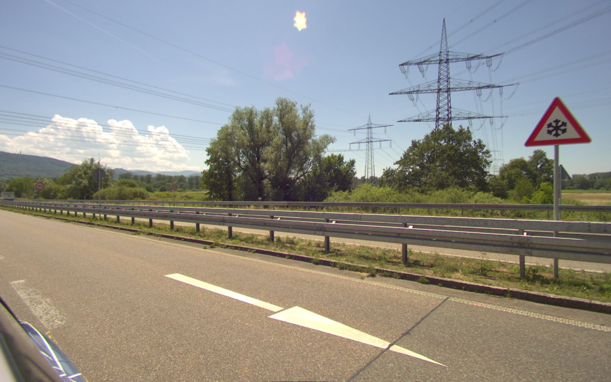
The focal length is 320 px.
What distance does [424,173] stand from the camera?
48183 millimetres

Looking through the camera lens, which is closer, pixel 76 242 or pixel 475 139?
pixel 76 242

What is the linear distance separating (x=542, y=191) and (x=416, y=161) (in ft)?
52.1

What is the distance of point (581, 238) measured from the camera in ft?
14.9

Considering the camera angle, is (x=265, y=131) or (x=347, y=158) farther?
(x=347, y=158)

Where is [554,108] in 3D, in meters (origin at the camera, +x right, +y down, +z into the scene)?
(3.98, -1.24, 4.98)

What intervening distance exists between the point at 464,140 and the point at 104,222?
42.1 m

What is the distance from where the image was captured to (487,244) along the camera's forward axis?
17.1 ft

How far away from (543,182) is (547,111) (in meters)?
33.6

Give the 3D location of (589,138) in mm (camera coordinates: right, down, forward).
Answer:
(4417, -759, 4862)

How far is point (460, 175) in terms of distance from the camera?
147 feet

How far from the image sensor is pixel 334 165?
5529cm

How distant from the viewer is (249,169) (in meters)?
43.2

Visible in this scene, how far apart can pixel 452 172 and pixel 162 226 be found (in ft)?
132

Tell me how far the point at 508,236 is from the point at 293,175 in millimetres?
40587

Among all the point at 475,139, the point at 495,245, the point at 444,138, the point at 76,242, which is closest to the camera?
the point at 495,245

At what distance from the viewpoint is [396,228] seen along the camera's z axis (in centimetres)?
626

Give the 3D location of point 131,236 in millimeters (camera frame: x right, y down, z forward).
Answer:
(-5632, 1503, 10560)

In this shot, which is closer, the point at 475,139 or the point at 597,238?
the point at 597,238

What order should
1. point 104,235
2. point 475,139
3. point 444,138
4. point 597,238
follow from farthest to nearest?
1. point 444,138
2. point 475,139
3. point 104,235
4. point 597,238

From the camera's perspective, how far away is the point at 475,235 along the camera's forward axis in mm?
5417

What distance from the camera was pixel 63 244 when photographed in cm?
884

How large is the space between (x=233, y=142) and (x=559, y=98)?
126 ft
